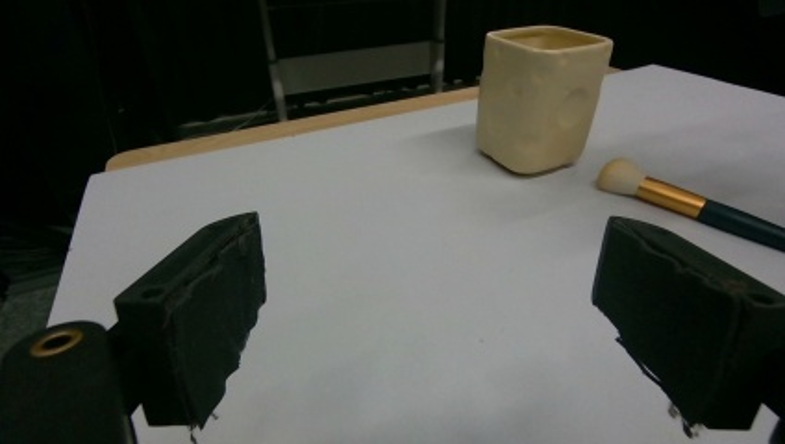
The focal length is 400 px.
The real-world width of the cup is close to 4 inches.
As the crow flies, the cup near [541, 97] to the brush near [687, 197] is 5 inches.
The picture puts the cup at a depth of 13 inches.
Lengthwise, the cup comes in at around 6 inches.
